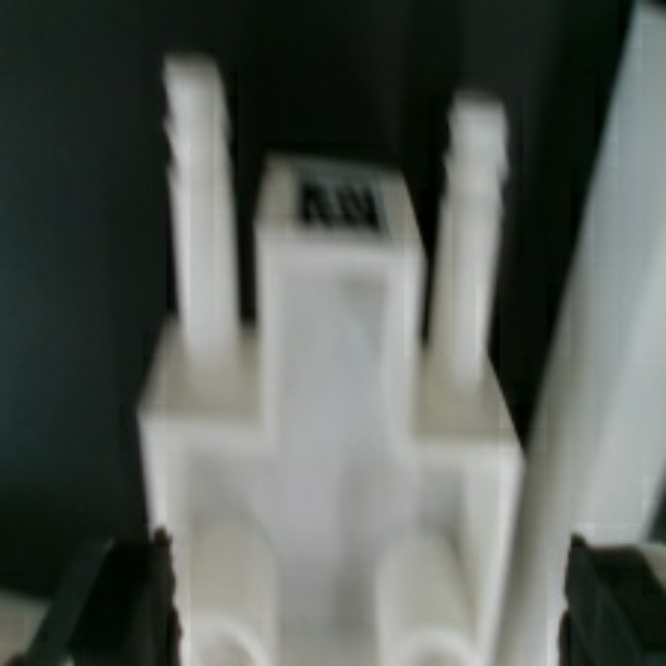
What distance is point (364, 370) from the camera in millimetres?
151

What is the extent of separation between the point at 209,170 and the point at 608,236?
0.361 feet

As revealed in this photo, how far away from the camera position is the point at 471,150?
0.120m

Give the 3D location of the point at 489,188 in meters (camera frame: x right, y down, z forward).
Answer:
(0.039, -0.020, 0.122)

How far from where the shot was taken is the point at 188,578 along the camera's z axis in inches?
5.99

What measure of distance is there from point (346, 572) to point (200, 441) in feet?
0.228

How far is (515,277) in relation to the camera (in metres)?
0.147

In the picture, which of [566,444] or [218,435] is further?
[566,444]

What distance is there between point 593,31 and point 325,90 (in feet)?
0.240

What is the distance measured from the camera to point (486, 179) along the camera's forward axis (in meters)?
0.121

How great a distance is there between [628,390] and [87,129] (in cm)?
15.3

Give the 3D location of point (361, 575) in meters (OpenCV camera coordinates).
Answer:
(0.009, 0.051, 0.173)

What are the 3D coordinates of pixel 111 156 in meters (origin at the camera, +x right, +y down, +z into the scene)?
(-0.064, -0.027, 0.134)

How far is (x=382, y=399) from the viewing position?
0.154m

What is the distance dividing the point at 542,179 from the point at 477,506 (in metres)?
0.061

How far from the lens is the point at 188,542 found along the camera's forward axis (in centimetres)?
15.9

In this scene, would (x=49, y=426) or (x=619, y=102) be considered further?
(x=49, y=426)

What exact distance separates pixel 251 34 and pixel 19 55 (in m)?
0.062

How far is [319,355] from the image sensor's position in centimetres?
14.9

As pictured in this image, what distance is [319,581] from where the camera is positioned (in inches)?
6.81
